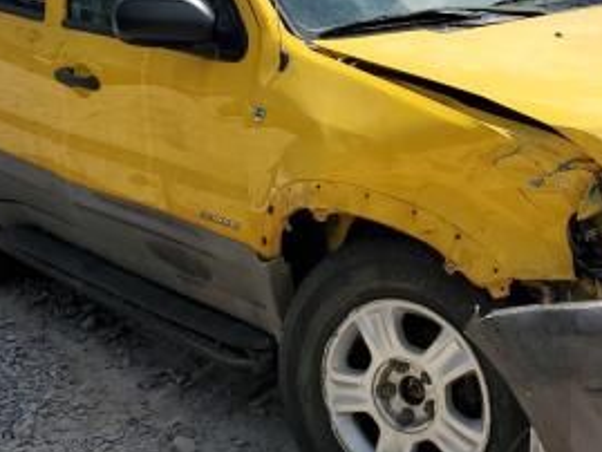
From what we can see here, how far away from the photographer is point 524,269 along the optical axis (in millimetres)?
2777

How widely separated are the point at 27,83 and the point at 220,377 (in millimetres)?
1316

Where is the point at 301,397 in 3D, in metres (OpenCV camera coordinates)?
(0.00, 0.49, 3.45)

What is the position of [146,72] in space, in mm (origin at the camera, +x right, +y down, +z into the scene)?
(-495, -498, 3914)

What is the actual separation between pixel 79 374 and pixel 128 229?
2.37ft

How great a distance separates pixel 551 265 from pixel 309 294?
85cm

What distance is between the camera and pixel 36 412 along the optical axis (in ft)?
14.3

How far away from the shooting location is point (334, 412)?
3393 millimetres

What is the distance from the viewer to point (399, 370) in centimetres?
326

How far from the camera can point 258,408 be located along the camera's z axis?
4.26 metres

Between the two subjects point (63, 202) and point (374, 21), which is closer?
point (374, 21)

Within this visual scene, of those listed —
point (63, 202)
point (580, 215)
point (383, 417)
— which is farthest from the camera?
point (63, 202)

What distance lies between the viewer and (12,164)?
4.87 meters

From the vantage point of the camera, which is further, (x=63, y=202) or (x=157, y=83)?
(x=63, y=202)

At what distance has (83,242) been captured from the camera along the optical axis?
15.1 ft

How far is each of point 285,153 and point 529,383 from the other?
1029mm

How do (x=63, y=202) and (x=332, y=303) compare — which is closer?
(x=332, y=303)

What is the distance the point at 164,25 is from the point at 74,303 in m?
2.11

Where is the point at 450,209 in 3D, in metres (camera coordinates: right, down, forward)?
(0.37, -0.04, 2.90)

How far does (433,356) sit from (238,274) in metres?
0.83

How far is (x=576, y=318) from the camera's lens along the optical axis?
2650 mm

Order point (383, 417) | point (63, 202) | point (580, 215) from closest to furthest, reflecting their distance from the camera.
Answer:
1. point (580, 215)
2. point (383, 417)
3. point (63, 202)

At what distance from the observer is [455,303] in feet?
9.76
